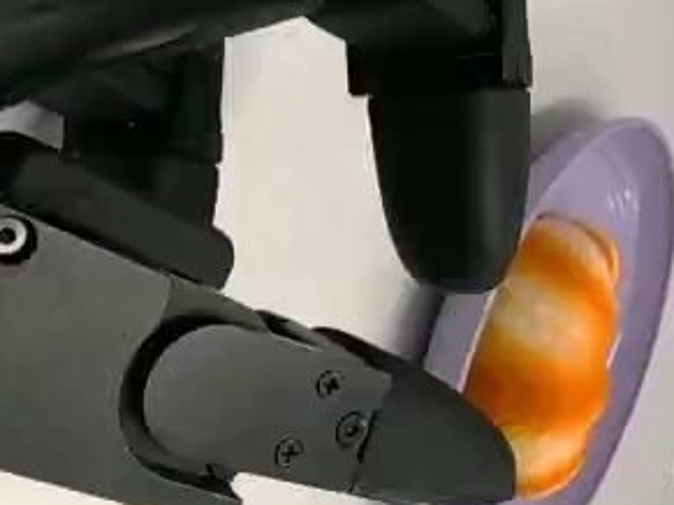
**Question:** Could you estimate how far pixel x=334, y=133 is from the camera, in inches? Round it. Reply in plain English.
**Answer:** Pixel x=334, y=133 is at a depth of 10 inches.

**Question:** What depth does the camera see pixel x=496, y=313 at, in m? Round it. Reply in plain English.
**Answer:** Pixel x=496, y=313 sits 0.30 meters from the camera.

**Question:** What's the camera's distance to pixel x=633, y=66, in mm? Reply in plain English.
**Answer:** Relative to the camera, pixel x=633, y=66 sits at a depth of 386 millimeters.

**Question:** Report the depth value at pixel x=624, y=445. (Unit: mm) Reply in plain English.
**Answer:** Seen from the camera, pixel x=624, y=445 lies at a depth of 534 millimeters.

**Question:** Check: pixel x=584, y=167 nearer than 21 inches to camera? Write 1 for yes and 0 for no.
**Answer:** 1

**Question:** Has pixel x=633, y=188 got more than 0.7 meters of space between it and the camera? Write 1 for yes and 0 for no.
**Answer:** 0

